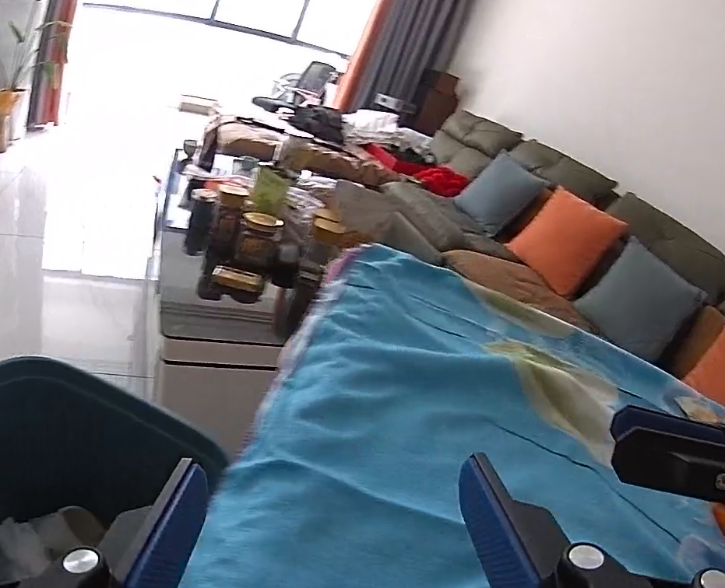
lens-to-pixel (571, 159) distance (meters) ... 2.15
range to the blue cloth located at (367, 579) (meters) ... 0.16
